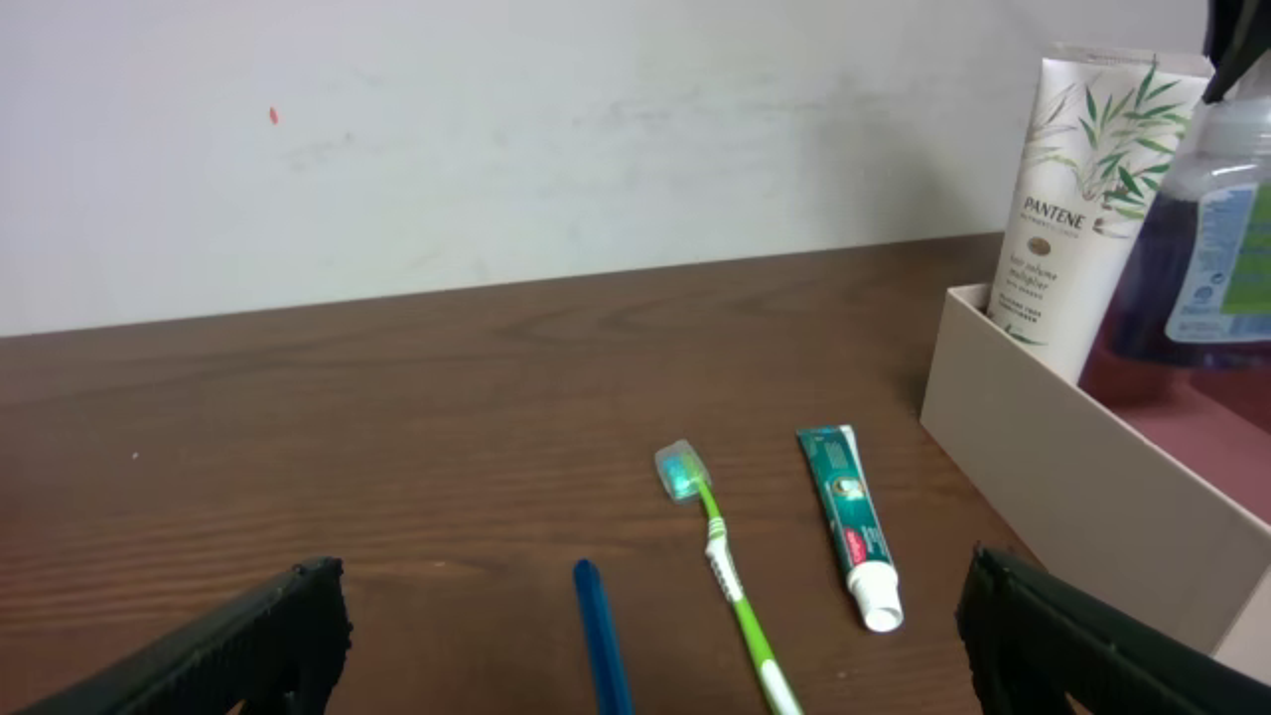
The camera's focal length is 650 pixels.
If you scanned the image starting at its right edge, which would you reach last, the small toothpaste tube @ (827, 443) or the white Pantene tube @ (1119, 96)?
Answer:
The small toothpaste tube.
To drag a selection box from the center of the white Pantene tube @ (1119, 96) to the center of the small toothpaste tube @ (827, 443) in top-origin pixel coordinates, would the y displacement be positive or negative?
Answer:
Positive.
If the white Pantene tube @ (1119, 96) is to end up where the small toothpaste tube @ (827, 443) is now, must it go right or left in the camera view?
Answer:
Left.
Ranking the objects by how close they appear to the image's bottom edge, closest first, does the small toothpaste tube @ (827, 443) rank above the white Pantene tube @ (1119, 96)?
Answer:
Yes.
